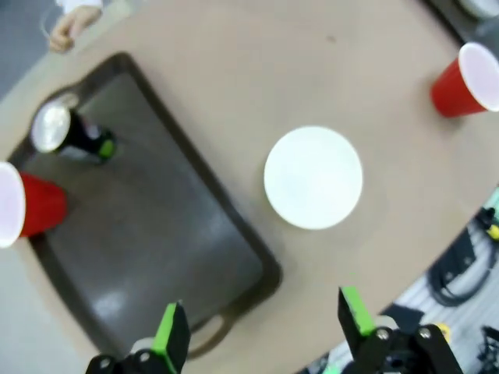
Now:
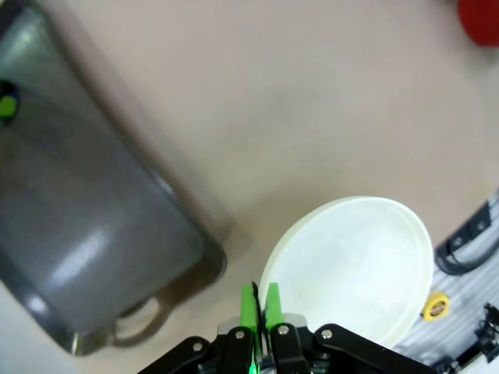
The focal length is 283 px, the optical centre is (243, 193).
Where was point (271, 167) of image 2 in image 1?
hidden
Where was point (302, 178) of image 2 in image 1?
hidden
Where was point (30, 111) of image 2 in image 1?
[128, 158]
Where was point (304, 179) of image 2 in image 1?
hidden
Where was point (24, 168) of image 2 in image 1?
[117, 200]
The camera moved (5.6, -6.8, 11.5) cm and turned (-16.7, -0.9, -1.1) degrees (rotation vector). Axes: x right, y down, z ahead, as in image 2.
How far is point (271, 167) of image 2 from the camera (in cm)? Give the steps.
In image 1: hidden, so can't triangulate
Depth by eye ≈ 24.4 cm
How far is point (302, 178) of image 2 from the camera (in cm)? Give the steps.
In image 1: hidden, so can't triangulate
Depth by eye ≈ 24.8 cm
